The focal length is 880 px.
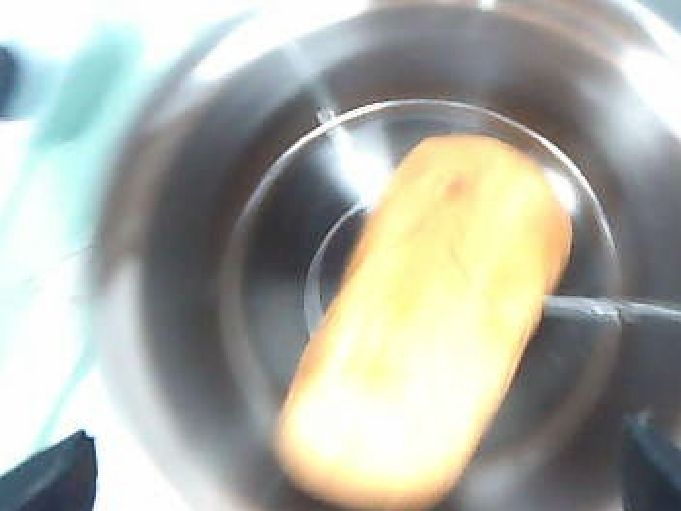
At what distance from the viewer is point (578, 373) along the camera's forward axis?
0.731ft

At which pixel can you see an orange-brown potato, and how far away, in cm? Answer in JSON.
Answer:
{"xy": [428, 318], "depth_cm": 19.6}

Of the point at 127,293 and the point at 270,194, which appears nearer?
the point at 127,293

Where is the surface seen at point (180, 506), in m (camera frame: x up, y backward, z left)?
(-0.057, -0.202, 0.036)

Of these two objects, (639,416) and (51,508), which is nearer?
(51,508)

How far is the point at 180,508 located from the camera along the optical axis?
0.664 feet

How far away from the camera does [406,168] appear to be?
21.4 centimetres

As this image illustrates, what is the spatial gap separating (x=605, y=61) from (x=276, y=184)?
0.096 metres

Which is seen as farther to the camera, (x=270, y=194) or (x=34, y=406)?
(x=34, y=406)

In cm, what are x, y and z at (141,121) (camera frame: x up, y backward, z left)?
(3.0, -19.8, 4.5)

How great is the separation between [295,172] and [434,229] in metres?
0.059

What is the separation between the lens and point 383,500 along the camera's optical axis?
209 millimetres

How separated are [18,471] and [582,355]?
15.3cm

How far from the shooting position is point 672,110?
0.600ft

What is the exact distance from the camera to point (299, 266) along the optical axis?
0.834ft

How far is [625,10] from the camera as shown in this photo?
18.8cm

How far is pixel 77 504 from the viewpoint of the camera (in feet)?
0.377

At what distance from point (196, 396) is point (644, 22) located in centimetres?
13.2
